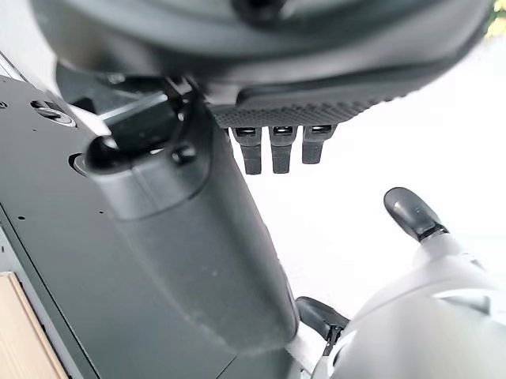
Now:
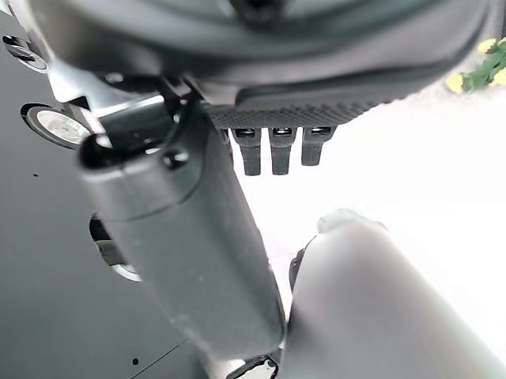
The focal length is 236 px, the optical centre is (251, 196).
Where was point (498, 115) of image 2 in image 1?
[493, 59]
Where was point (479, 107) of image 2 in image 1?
[474, 57]
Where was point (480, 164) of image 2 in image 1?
[488, 106]
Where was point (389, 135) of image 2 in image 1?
[398, 101]
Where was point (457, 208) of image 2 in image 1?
[477, 150]
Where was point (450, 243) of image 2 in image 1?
[479, 183]
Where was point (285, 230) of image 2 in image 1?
[322, 209]
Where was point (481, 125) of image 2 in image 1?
[479, 71]
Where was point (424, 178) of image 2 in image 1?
[440, 131]
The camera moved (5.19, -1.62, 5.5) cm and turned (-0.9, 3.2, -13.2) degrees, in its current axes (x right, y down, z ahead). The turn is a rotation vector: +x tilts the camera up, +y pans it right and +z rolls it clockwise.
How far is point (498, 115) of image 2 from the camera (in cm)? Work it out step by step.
In image 1: (493, 59)
Lens distortion: too large to triangulate
Estimated depth ≈ 37.8 cm
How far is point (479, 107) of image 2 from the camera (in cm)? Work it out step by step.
In image 1: (474, 57)
Lens distortion: small
With the camera's turn undone = (474, 57) rotated by (0.9, -3.2, 13.2) degrees = (476, 110)
Parallax in x = 476 − 479 = -3 px, too small to triangulate
Estimated depth ≈ 38.8 cm
